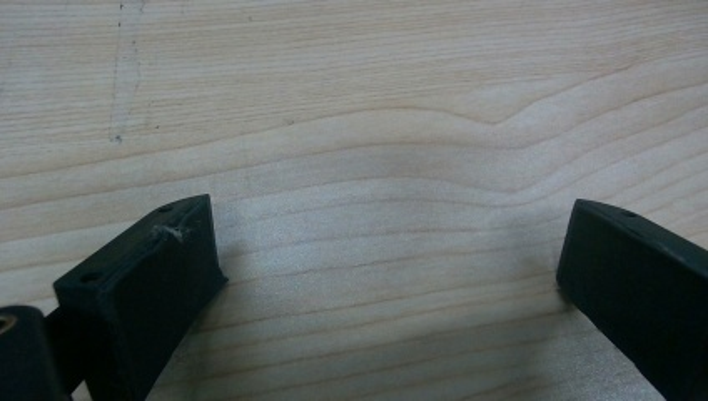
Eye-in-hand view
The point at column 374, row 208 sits 10.7 centimetres from the camera.
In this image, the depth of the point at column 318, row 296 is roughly 9.7 centimetres.
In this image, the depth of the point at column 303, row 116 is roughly 12.1 centimetres.
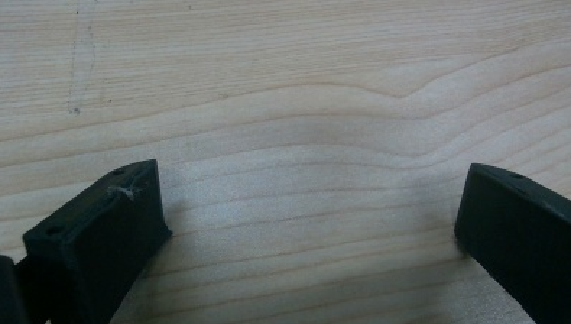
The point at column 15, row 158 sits 10.8 centimetres from the camera.
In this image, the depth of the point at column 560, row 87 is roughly 12.3 centimetres.
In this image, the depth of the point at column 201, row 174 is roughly 10.7 centimetres.
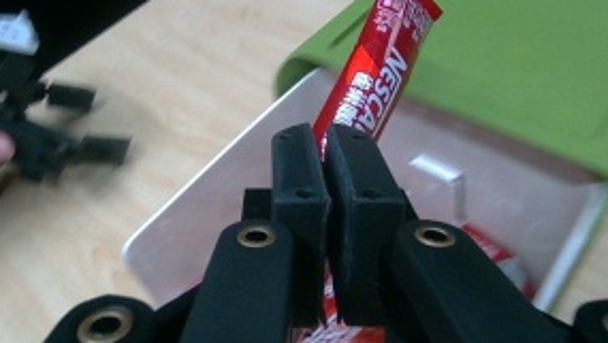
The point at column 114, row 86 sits 45.0 centimetres from the camera.
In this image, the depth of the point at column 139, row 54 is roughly 47.9 centimetres.
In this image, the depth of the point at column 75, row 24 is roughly 93.0 centimetres.
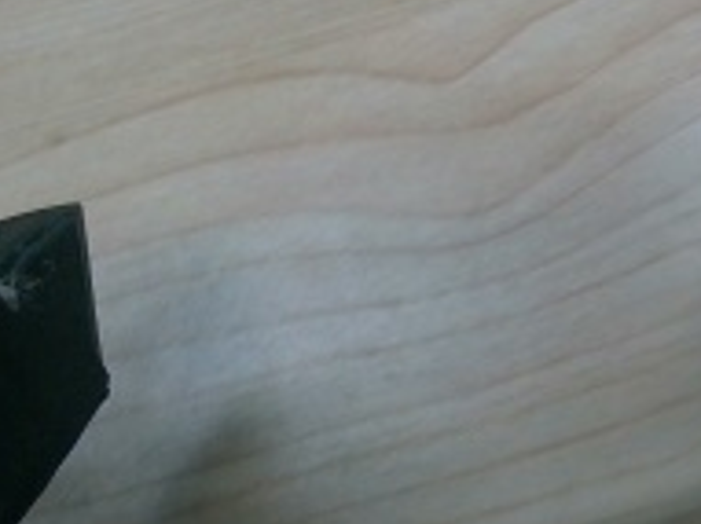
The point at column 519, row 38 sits 13.0 centimetres from the camera.
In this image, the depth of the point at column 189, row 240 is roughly 12.8 centimetres.
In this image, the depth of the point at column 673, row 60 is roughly 12.3 centimetres.
